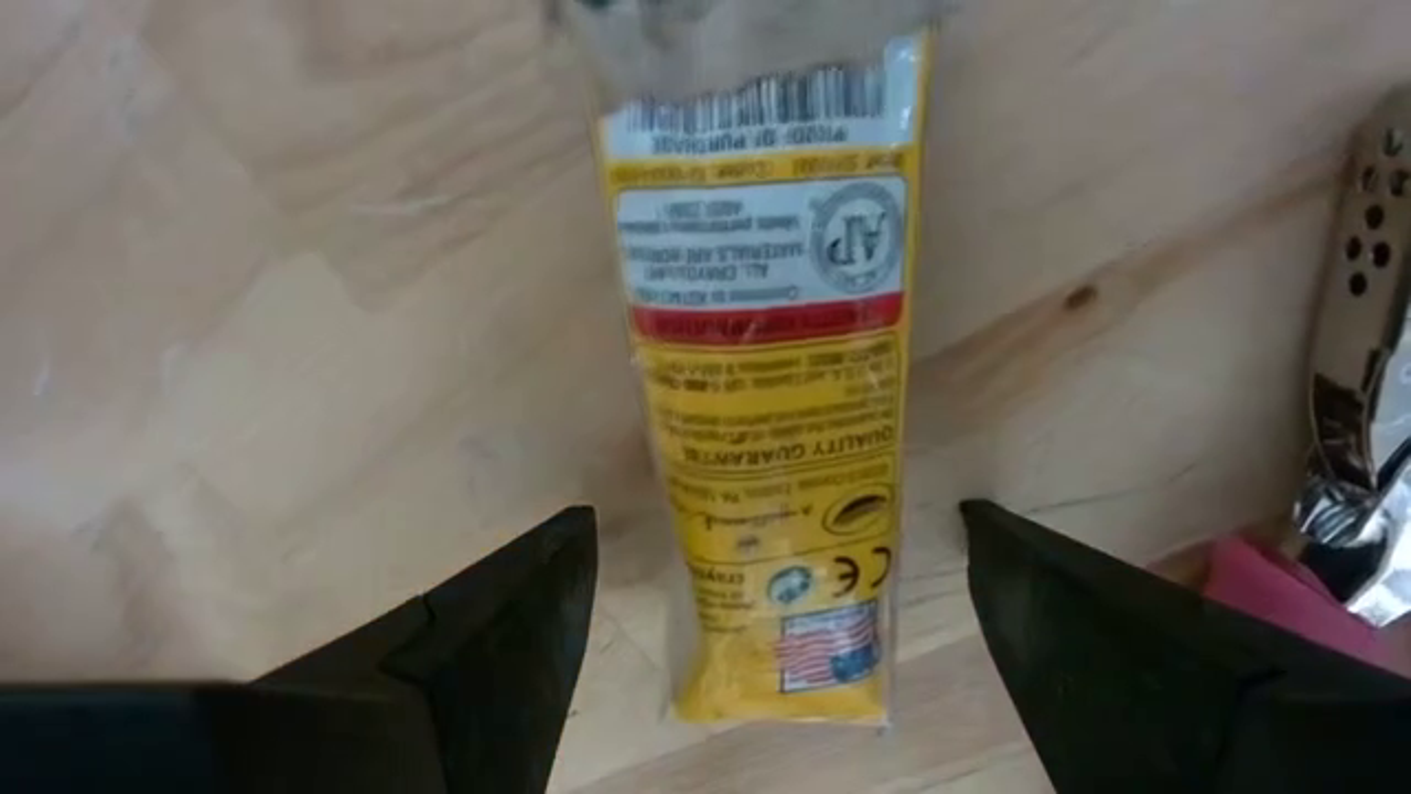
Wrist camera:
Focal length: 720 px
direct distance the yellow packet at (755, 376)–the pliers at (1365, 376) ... 8.1 cm
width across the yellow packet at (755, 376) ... 3.4 cm
